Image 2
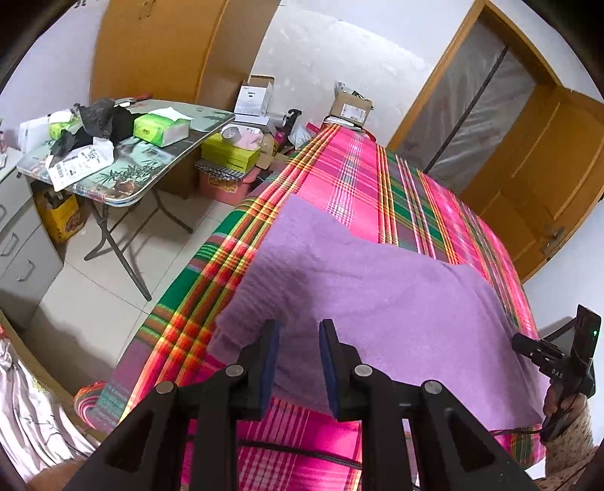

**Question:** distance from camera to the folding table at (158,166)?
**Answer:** around 15.4 inches

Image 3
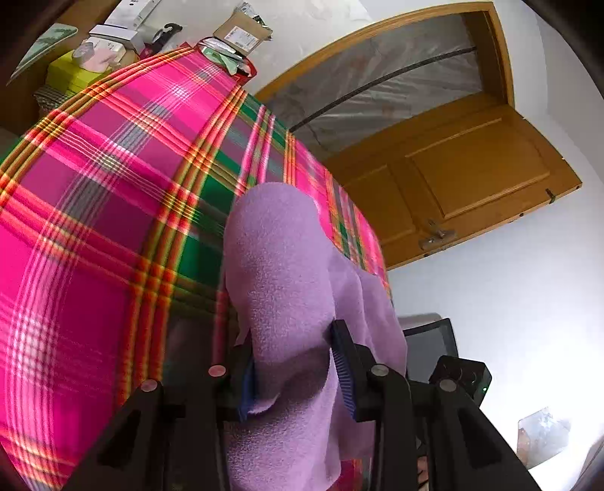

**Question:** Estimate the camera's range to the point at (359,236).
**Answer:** around 22.5 inches

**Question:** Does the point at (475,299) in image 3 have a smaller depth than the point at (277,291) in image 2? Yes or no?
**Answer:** no

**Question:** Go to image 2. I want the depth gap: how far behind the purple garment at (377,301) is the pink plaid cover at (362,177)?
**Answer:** around 7.4 inches

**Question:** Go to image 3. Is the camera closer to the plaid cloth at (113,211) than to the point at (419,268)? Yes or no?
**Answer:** yes

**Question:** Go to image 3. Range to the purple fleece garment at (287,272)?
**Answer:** around 4.5 inches

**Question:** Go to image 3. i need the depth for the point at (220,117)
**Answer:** around 10.3 inches

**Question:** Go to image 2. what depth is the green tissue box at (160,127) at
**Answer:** around 15.6 inches

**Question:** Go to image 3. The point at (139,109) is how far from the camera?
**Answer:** around 6.0 inches

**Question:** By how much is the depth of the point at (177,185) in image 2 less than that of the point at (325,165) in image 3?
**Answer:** 22.2 inches

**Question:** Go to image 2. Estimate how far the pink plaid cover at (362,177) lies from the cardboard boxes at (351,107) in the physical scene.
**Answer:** around 37.5 inches

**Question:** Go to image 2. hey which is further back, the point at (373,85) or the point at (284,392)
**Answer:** the point at (373,85)

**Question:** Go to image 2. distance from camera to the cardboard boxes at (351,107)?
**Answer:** around 39.8 inches

